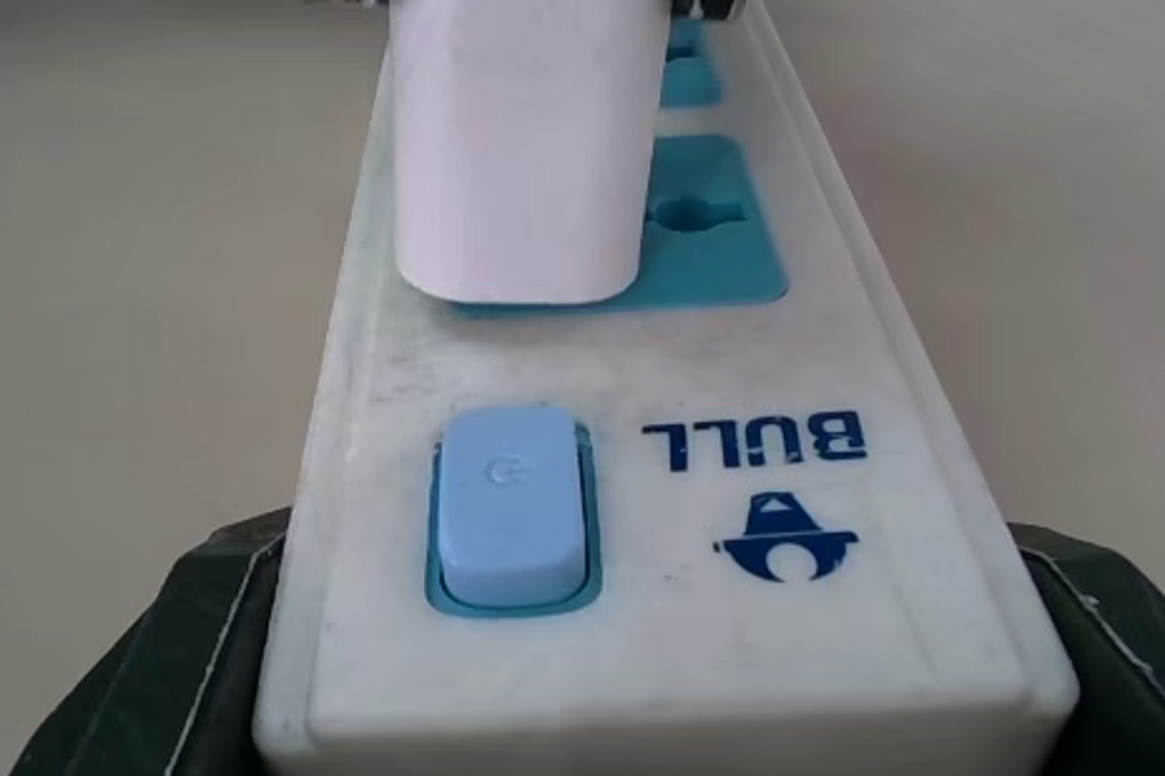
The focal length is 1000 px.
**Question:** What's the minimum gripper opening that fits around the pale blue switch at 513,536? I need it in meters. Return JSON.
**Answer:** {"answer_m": 0.011}

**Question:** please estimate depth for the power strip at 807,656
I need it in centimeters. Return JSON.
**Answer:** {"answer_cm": 6.6}

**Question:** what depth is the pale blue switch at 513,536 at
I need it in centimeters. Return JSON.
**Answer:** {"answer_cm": 7.0}

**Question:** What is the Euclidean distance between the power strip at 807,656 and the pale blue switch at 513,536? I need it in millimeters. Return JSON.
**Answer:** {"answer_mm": 22}

